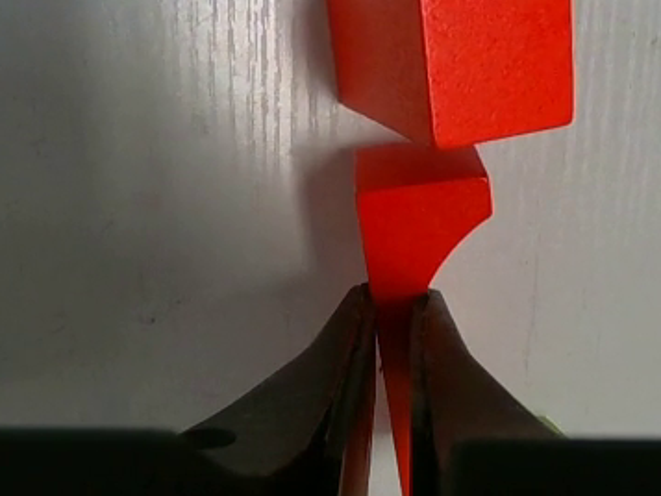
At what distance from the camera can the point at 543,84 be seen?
0.107 meters

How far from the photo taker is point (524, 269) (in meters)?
0.176

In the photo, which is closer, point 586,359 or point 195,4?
point 195,4

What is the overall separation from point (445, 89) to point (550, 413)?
0.121 metres

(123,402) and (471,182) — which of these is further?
(123,402)

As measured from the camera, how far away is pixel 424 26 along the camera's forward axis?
0.100 metres

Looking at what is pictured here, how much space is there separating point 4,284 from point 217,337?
0.042 m

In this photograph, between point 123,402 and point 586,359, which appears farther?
point 586,359

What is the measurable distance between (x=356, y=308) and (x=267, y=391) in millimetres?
40

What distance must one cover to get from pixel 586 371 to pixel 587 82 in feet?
0.258

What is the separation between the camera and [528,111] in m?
0.107

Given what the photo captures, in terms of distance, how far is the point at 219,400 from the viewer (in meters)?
0.165

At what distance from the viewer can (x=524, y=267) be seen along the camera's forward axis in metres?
0.176

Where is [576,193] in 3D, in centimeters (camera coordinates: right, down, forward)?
(6.1, -1.3, 17.3)

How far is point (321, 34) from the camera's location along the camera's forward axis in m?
0.145

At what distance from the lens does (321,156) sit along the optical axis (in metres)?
0.153

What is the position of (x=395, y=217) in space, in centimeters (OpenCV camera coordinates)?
(1.2, -0.6, 13.4)

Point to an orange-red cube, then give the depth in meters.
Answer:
(465, 49), 0.102 meters
